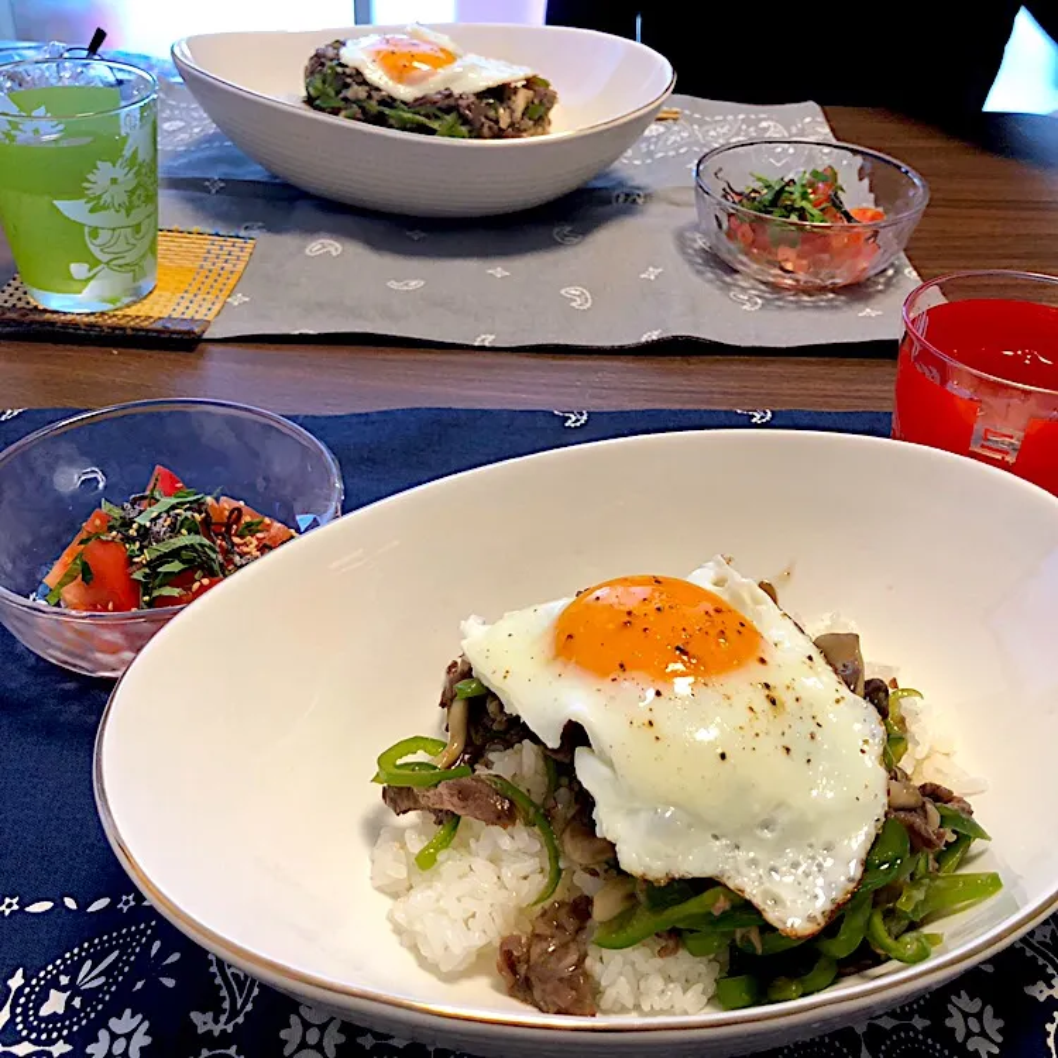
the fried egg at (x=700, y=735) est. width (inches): 4.5
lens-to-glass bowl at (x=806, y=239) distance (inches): 28.2
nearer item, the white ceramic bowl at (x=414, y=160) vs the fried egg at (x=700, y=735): fried egg
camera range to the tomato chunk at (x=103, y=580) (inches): 20.4
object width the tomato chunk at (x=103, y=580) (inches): 0.9
